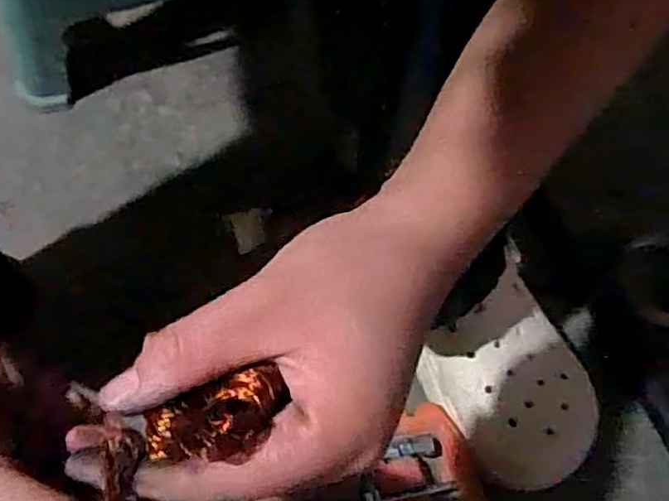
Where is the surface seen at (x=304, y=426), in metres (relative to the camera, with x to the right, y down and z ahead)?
(-0.009, 0.050, 0.183)

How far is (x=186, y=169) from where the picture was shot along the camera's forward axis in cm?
60.5

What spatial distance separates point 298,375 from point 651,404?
0.39 metres

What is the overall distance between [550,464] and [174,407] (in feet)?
1.05

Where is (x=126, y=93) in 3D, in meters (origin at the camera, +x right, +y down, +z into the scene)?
(-0.196, -0.144, 0.631)

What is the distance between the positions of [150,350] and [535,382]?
0.32 m

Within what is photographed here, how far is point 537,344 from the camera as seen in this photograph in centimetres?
46.5

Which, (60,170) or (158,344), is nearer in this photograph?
(158,344)

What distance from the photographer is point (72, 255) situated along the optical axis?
53.6 cm

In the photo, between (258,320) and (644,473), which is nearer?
(258,320)

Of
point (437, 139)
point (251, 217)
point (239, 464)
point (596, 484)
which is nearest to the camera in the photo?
point (239, 464)

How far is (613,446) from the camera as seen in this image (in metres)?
0.48

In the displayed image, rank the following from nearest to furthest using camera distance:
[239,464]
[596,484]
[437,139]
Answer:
1. [239,464]
2. [437,139]
3. [596,484]

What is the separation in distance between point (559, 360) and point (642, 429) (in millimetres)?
90

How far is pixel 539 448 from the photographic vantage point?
1.405 feet

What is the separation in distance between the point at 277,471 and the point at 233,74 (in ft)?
1.74

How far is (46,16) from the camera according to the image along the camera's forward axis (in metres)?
0.56

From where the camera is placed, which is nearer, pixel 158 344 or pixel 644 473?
pixel 158 344

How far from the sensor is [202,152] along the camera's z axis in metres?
0.61

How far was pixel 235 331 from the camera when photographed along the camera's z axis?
194mm

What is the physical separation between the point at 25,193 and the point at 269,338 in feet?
1.51

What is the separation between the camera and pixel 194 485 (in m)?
0.18

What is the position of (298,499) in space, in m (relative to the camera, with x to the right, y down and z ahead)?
(-0.024, 0.162, 0.414)
